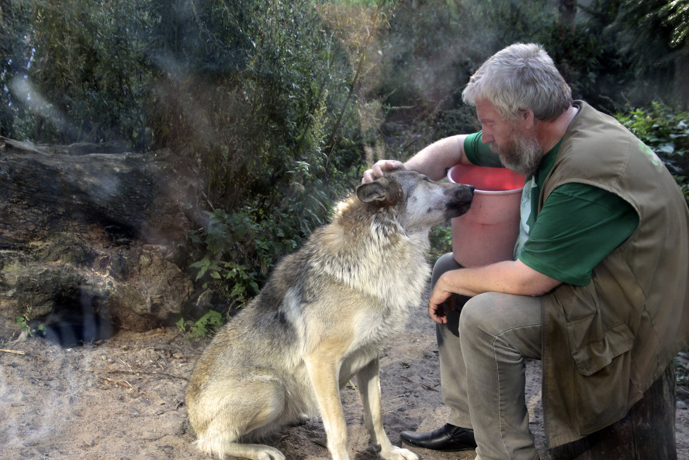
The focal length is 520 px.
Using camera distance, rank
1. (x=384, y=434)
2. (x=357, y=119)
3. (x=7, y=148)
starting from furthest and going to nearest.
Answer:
(x=357, y=119) > (x=7, y=148) > (x=384, y=434)

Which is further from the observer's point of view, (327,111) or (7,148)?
(327,111)

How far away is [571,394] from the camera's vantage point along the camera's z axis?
2.70 metres

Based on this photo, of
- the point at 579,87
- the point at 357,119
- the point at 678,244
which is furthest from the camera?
the point at 579,87

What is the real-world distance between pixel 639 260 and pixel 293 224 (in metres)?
3.34

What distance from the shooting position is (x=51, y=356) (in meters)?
4.24

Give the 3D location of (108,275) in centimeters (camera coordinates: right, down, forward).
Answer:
(-207, 40, 458)

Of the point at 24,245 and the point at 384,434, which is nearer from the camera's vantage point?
the point at 384,434

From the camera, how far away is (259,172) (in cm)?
523

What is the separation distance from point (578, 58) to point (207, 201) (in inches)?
373

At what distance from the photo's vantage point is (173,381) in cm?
430

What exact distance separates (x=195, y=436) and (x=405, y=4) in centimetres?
1117

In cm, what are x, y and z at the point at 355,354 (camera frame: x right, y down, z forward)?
(7, 79, 331)

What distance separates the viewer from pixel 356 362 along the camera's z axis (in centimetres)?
335

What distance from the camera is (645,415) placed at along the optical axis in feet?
9.48

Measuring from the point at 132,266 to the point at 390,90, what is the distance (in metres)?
7.78

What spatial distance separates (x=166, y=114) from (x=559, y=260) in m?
3.93

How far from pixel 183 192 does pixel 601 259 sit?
12.3 feet

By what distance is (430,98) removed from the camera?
37.5ft

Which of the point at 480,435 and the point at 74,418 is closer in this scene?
the point at 480,435

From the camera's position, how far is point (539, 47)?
304 cm

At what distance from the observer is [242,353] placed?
3.43 metres

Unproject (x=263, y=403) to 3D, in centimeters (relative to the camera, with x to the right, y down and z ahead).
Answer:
(-51, 109, 329)
